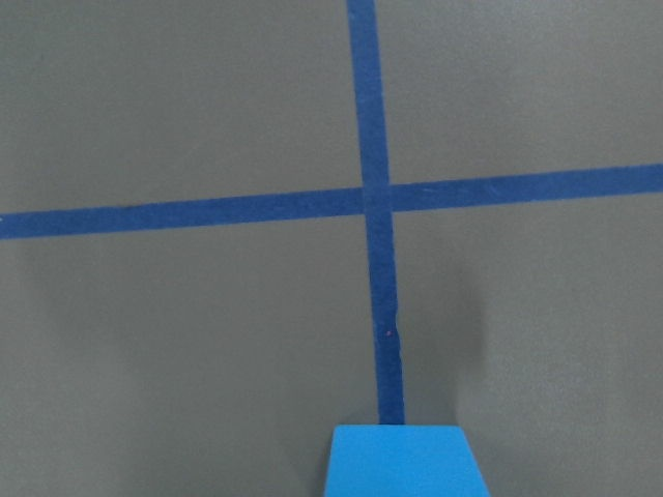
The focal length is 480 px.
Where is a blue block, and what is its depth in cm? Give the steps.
Location: (374, 470)
Opposite edges: (330, 460), (473, 460)
Size in pixels = 473 - 330 = 143 px
True size: about 4.6 cm
Distance from the camera = focal length * true size / size in pixels = 480 * 4.6 / 143 = 15.4 cm
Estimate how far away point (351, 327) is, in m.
0.18
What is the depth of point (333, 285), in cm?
17.9
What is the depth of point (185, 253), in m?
0.18
